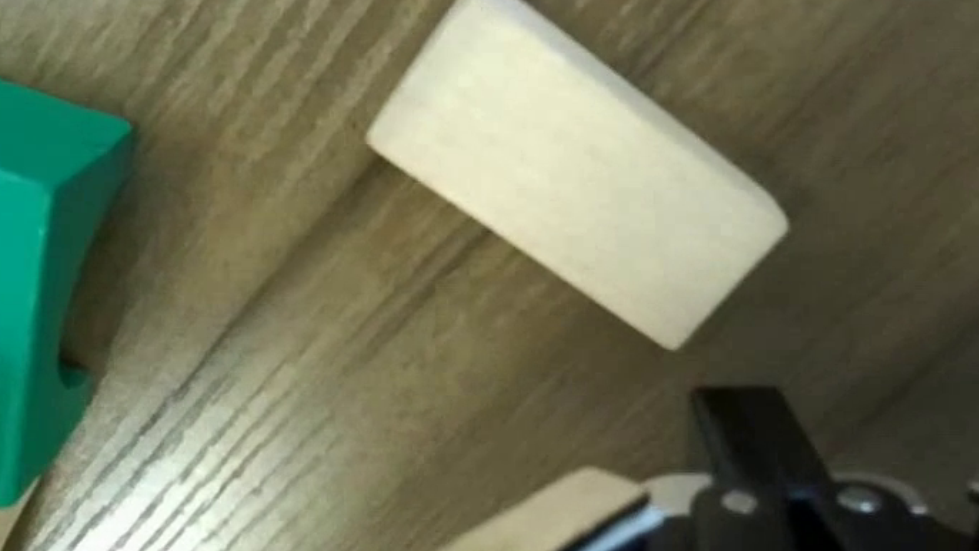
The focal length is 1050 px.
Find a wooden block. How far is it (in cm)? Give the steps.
Pixel: (518, 129)
Edges: (419, 53), (731, 287)
Size in pixels = √((731 − 419)² + (287 − 53)²) = 390 px
Actual size ≈ 5.9 cm
Depth = focal length × actual size / size in pixels = 1050 × 5.9 / 390 = 15.9 cm
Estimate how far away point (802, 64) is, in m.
0.163
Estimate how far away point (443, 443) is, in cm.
19.9
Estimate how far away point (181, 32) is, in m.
0.162
